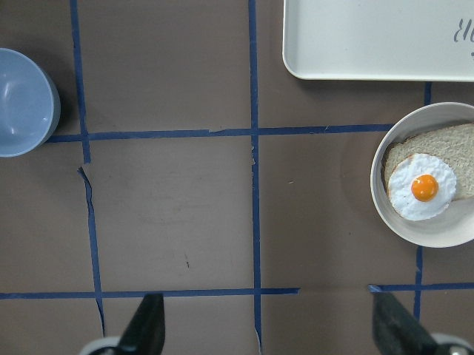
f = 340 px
<question>In end-effector terms, how much left/right and up/down until the tool tip points at the fried egg? Measure in centimeters.</question>
<answer>22.9 right, then 2.0 up</answer>
<question>How far does the TCP still need to travel forward to reach the level of the fried egg? Measure in centimeters. Digits only.</question>
<answer>30.3</answer>
